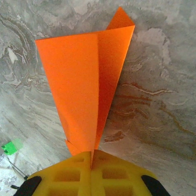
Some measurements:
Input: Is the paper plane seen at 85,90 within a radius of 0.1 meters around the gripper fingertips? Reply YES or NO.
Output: YES.
